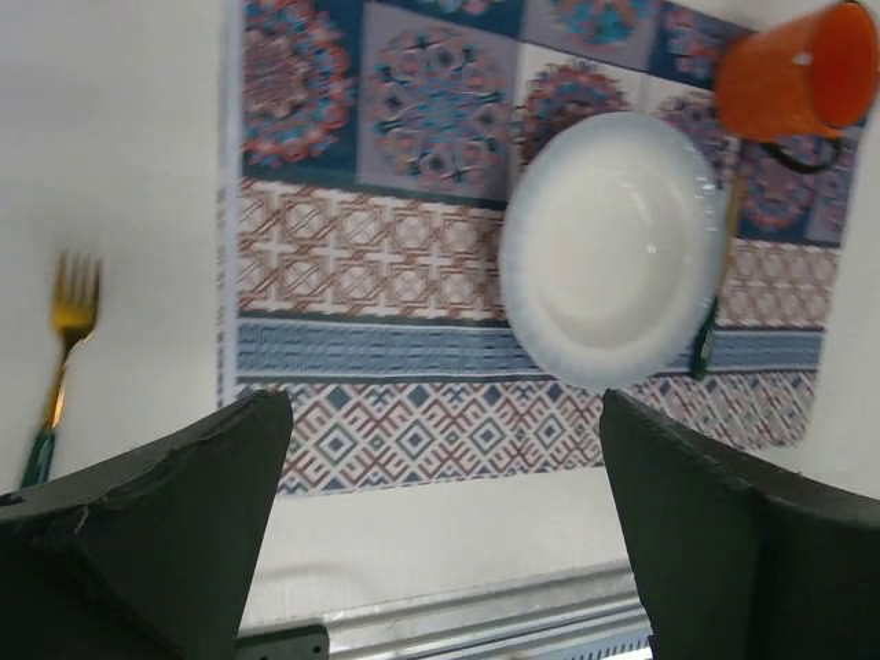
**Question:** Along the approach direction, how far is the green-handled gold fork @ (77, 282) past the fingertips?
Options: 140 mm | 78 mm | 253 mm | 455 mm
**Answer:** 140 mm

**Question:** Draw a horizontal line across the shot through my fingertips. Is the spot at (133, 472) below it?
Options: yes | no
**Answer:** yes

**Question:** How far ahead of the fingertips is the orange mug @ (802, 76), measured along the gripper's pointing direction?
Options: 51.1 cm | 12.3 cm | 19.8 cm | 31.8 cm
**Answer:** 31.8 cm

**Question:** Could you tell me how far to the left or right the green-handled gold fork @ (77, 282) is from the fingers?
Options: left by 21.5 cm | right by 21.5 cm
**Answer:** left by 21.5 cm

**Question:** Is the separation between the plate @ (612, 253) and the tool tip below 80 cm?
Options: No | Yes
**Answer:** Yes

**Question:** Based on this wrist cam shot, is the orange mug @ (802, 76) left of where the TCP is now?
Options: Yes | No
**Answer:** No

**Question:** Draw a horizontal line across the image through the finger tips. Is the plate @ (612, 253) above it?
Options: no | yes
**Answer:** yes

